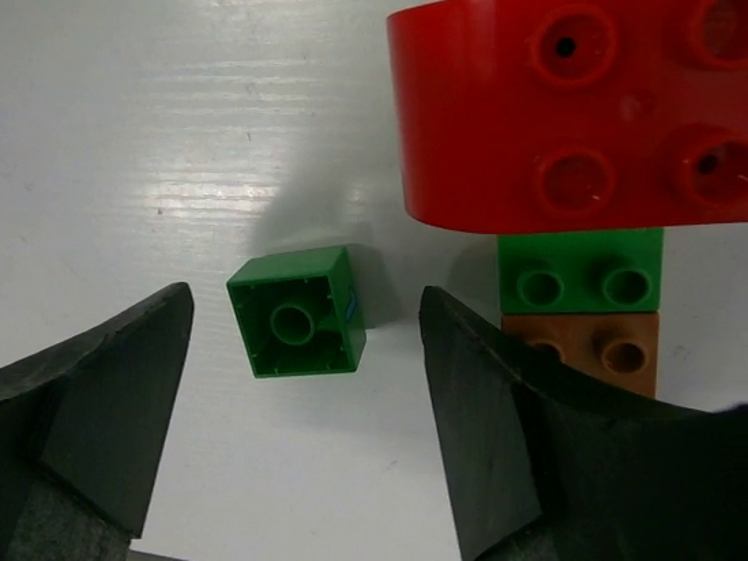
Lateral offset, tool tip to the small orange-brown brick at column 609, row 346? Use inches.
Seen from the wrist camera, the small orange-brown brick at column 609, row 346 is offset from the fingertips by 2.5 inches right.
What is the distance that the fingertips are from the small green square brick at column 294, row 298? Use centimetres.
The gap between the jaw tips and the small green square brick at column 294, row 298 is about 0.4 centimetres.
